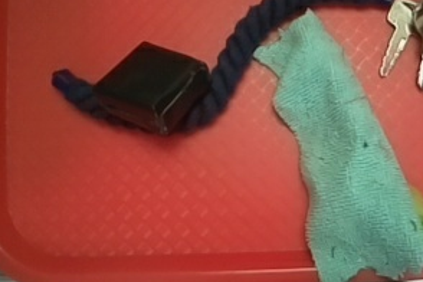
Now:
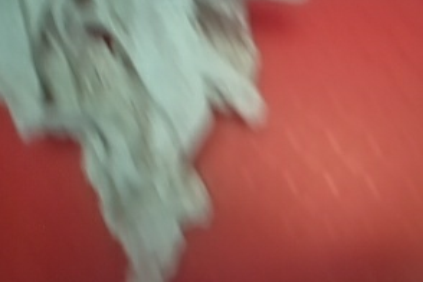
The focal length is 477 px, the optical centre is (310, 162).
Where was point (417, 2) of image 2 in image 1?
out of view
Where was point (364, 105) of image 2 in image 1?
out of view
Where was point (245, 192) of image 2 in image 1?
out of view
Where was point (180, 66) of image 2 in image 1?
out of view
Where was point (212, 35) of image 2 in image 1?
out of view
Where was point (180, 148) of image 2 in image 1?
out of view
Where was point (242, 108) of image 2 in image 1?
out of view
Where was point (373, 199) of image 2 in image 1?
out of view
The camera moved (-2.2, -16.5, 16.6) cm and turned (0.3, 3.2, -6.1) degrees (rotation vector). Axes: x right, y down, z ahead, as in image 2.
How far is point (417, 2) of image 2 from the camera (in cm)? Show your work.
In image 1: out of view, so can't triangulate
Depth by eye ≈ 14.1 cm
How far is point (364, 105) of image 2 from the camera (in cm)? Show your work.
In image 1: out of view, so can't triangulate
Depth by eye ≈ 13.7 cm
